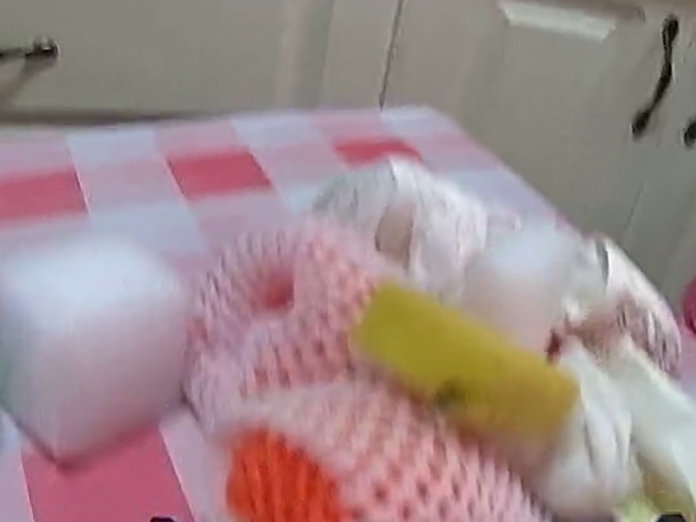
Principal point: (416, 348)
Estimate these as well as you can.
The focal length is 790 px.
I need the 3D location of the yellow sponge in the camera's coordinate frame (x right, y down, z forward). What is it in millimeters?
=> (12, 8, 222)
